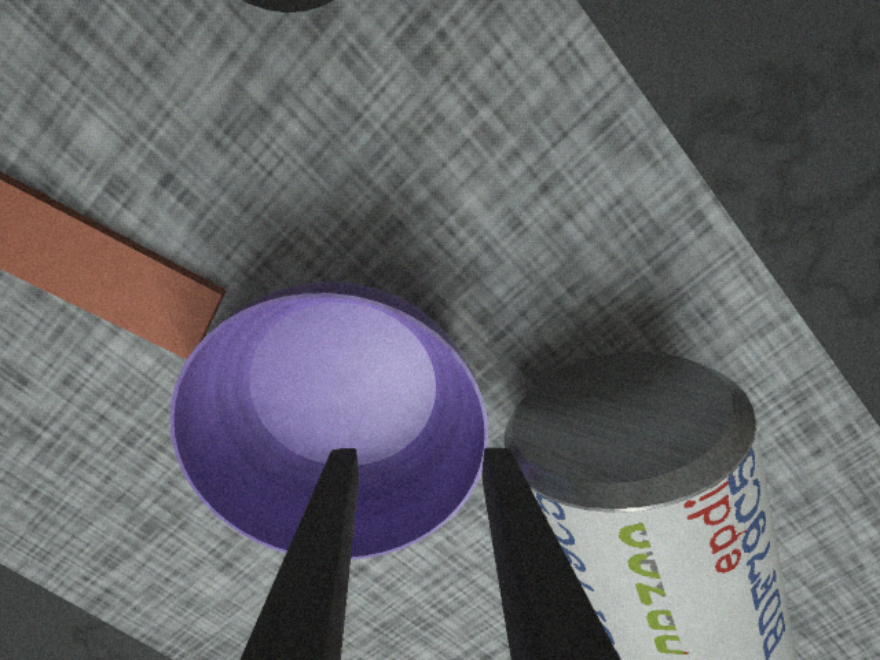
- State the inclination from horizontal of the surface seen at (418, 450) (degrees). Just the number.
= 48
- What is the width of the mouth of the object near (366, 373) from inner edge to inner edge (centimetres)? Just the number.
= 8.8
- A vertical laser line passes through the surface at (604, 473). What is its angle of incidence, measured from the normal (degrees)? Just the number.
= 90
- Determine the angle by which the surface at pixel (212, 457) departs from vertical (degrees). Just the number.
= 12
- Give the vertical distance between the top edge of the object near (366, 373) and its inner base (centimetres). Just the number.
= 3.1
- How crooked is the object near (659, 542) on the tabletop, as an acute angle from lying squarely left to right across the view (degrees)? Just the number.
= 68
